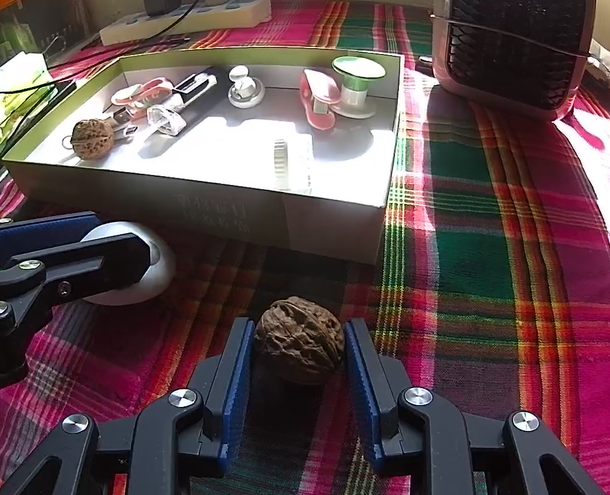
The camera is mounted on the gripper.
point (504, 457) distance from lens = 2.4 inches
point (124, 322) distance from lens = 5.6 inches
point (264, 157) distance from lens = 8.0 inches
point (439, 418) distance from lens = 2.8 inches
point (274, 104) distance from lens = 9.4 inches
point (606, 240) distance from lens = 6.0 inches
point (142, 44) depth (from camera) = 15.3 inches
